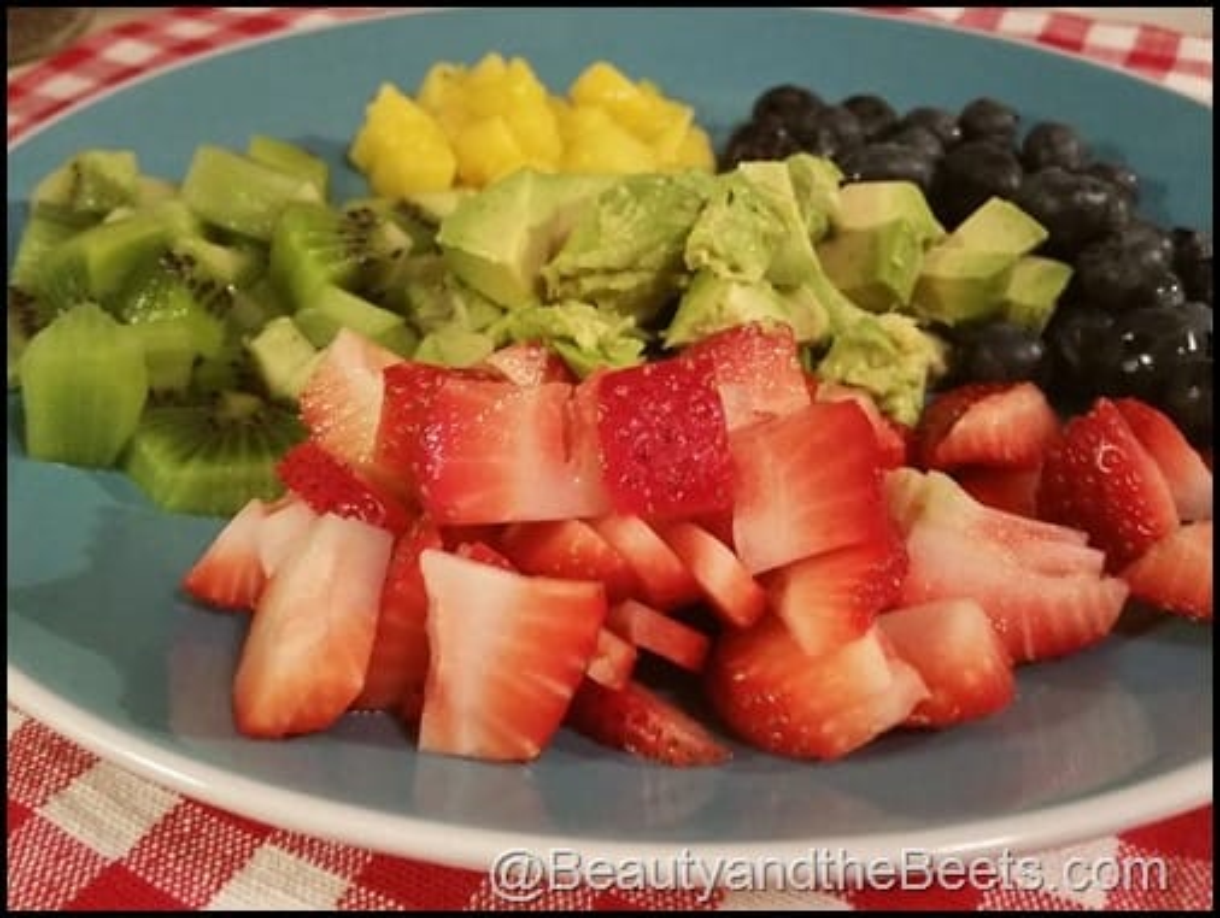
Check whether the chopped strawberry located at (312,630) lies at a greater depth than the diced pineapple located at (403,148). Answer in JSON.
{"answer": false}
is the strawberry slice located at (1011,591) further away than 20 centimetres from cam
Answer in JSON.
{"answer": true}
Hey, which is nearer the camera, the point at (1009,598) or the point at (425,324)? Answer in JSON.
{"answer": "point at (1009,598)"}
